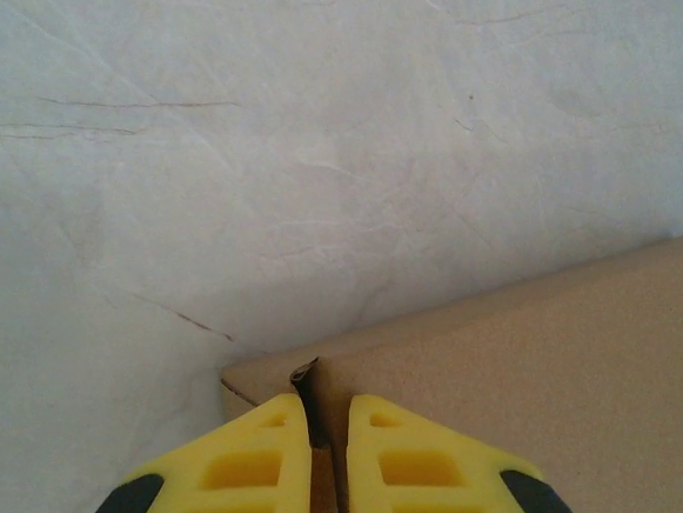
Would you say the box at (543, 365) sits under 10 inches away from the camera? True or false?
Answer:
True.
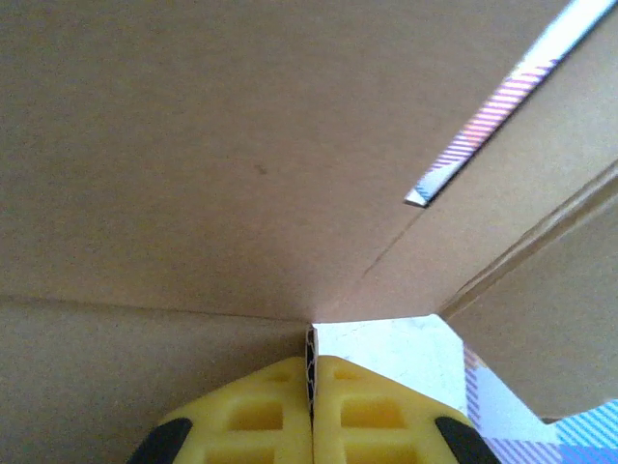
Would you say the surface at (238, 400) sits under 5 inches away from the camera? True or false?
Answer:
True.
